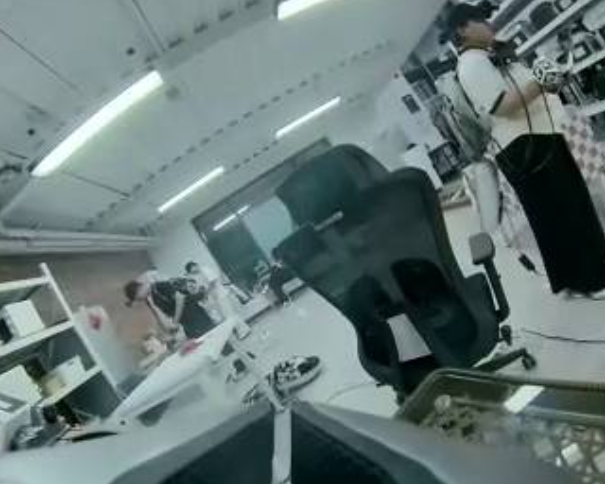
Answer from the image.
Please identify which of pixel [176, 184] and pixel [373, 481] is nearest the camera.

Pixel [373, 481]

Order pixel [265, 42] and pixel [48, 390] by distance to the camera: which is closest?

Pixel [48, 390]

Out of pixel [301, 46] and pixel [33, 397], which one is the farther away?

Pixel [301, 46]

What is the depth value of pixel [34, 138], in feet?

5.6 feet

I need the actual distance from pixel [34, 138] to pixel [373, 481], not the on-screen one. In feet, please.

9.5 feet

How far does pixel [176, 184] sit from pixel [265, 42], in feet?

8.3 feet

